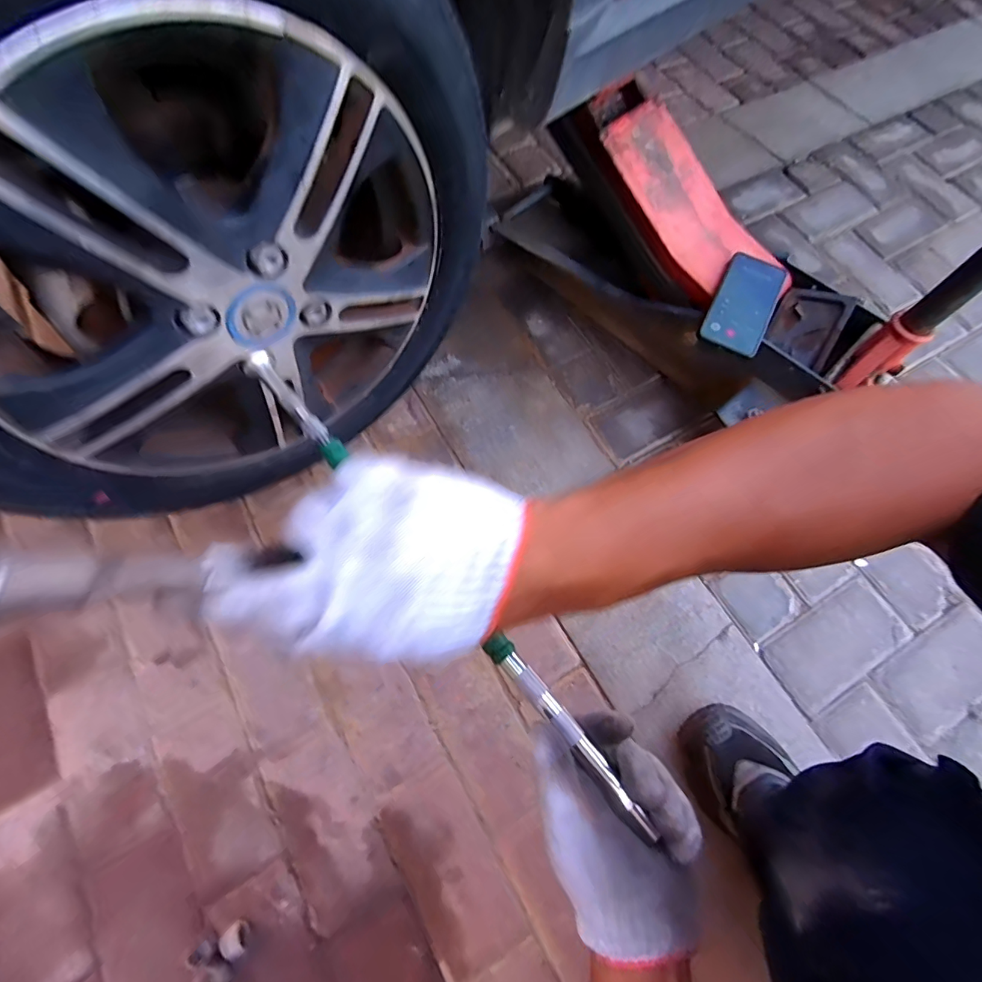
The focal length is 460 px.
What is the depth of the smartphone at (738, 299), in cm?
61.9
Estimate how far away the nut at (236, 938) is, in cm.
47.6
